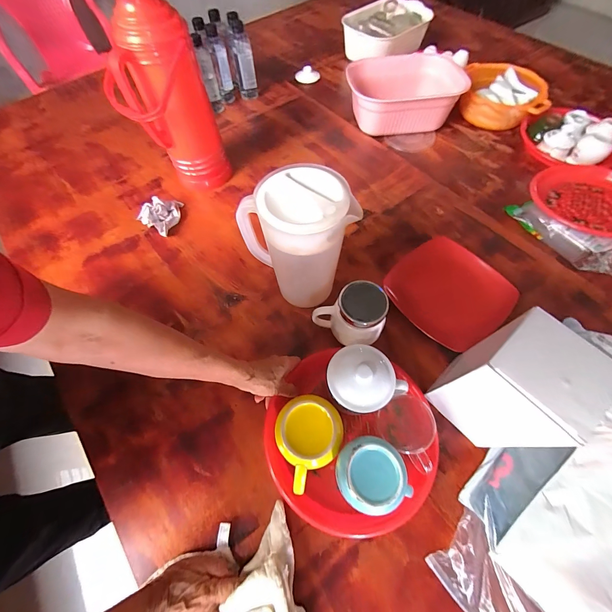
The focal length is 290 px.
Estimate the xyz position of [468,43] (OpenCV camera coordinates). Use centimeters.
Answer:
(61.8, -100.1, 108.7)

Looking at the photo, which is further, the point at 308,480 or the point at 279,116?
the point at 279,116

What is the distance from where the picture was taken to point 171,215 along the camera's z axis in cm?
66.5

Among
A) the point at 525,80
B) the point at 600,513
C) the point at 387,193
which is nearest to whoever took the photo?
the point at 600,513

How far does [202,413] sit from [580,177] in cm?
94.5

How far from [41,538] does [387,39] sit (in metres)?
1.459

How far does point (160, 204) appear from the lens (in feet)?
2.126

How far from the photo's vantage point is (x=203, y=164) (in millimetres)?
664

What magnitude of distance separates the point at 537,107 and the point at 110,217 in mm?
1146

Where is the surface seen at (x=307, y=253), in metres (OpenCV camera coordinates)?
(0.002, -0.071, 0.387)

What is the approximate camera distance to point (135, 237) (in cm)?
65.2

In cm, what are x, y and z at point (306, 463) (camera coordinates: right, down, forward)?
(0.0, 20.7, 37.4)

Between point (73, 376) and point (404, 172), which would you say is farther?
point (404, 172)

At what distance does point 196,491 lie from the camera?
1.403ft

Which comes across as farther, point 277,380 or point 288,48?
point 288,48

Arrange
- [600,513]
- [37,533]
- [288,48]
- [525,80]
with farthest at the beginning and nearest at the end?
[288,48], [525,80], [37,533], [600,513]

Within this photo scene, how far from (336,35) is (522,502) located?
1.620 meters

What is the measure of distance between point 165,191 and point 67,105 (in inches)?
22.96

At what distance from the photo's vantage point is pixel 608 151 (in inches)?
28.23

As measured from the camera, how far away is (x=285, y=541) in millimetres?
380

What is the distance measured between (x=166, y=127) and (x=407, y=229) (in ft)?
1.801

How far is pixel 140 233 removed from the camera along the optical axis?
0.657 metres

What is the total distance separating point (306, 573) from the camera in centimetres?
38.3
